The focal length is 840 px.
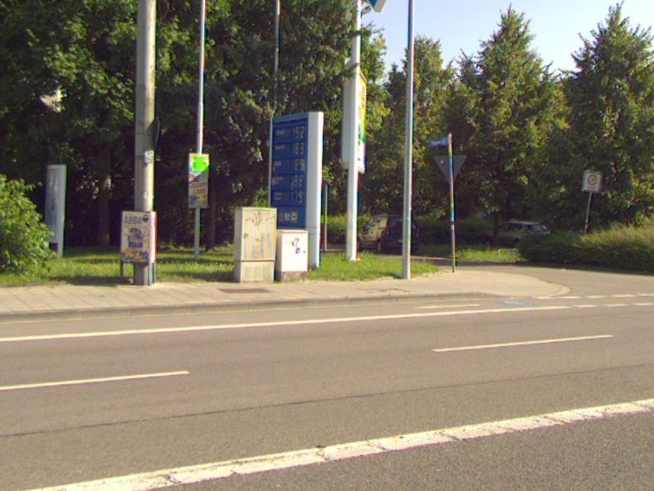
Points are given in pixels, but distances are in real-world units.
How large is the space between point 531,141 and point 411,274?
20075mm

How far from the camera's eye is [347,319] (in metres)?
11.9

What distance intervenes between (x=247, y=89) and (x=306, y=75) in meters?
1.56

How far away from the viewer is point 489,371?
7.94 meters

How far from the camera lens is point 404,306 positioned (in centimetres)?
1346

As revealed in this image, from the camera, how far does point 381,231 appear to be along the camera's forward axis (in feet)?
126

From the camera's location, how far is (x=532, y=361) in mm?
8495

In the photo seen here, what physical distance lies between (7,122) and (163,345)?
15.3m

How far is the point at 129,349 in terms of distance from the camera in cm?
894

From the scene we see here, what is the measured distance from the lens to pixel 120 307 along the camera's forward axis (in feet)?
41.2

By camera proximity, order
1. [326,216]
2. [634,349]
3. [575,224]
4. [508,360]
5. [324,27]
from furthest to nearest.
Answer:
[326,216] → [575,224] → [324,27] → [634,349] → [508,360]

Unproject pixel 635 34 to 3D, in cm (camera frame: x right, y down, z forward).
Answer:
(1095, -725, 3022)

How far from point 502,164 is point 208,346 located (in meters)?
29.6

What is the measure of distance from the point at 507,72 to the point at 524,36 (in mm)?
2296

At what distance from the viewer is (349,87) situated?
21273mm

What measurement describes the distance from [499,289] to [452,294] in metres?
1.45

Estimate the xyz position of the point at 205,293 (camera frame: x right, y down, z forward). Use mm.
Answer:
(-2001, 750, 13668)

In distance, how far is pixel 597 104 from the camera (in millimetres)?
30234

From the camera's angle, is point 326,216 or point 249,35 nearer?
point 249,35

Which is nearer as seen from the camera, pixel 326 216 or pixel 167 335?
pixel 167 335

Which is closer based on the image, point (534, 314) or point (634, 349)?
point (634, 349)

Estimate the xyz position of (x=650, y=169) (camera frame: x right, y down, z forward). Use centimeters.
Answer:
(1198, -276, 3188)

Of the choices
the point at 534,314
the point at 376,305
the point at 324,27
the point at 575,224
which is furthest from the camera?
the point at 575,224
